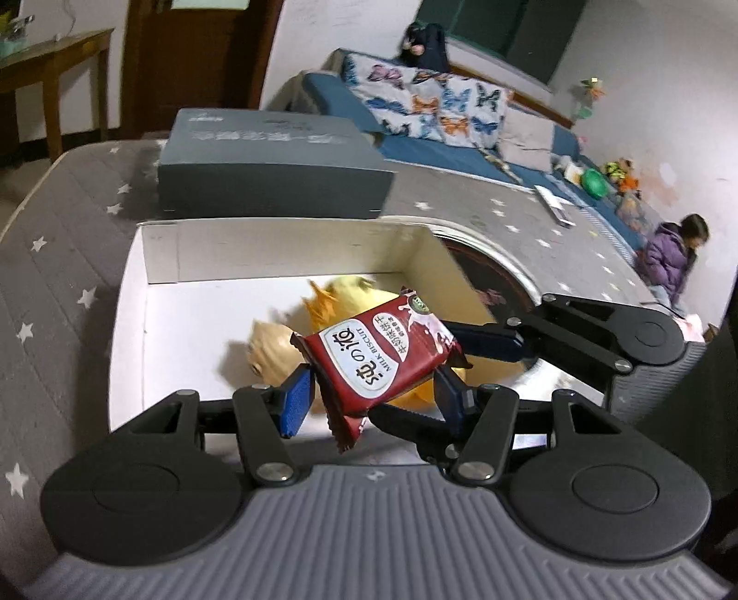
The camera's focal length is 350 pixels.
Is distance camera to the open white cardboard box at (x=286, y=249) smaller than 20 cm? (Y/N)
N
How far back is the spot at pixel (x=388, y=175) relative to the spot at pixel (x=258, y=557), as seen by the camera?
approx. 35.2 cm
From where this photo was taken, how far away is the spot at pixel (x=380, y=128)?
approx. 121.8 cm
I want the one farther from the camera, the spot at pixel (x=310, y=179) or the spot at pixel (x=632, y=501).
the spot at pixel (x=310, y=179)
